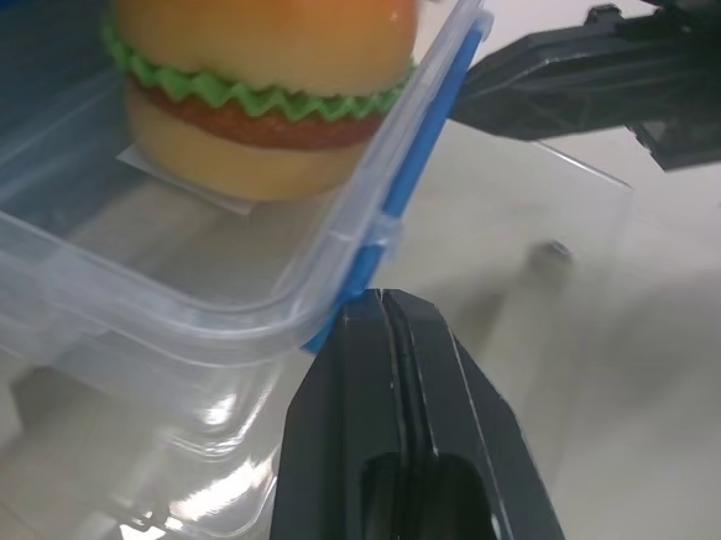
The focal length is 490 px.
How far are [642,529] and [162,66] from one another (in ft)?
0.62

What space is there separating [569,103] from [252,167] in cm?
9.6

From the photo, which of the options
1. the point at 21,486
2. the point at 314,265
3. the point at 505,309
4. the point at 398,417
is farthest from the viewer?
the point at 505,309

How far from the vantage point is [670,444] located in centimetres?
16.0

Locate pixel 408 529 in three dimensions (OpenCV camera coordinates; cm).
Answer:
(0.6, 3.4, 6.2)

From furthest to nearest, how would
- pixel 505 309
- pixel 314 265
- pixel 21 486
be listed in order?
1. pixel 505 309
2. pixel 21 486
3. pixel 314 265

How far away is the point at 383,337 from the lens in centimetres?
7.2

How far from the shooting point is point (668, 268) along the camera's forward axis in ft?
0.69

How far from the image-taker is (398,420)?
61 mm

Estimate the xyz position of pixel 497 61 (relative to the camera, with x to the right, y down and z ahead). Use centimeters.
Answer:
(4.0, -6.1, 14.3)

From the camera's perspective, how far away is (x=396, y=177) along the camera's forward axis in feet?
0.37

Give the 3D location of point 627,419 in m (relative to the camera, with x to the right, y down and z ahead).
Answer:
(0.090, 0.050, 0.163)

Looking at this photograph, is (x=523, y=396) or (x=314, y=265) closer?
(x=314, y=265)

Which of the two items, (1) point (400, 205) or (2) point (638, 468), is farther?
(2) point (638, 468)

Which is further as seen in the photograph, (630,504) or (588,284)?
(588,284)

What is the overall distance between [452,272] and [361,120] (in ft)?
0.24

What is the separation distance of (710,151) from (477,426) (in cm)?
14.6

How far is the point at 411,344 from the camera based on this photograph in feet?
0.23

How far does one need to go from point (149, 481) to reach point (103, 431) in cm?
2.0

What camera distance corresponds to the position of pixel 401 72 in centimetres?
14.3

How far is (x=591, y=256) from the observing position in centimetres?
20.8

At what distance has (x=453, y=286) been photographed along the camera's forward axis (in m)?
0.19

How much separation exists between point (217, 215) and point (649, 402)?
6.47 inches
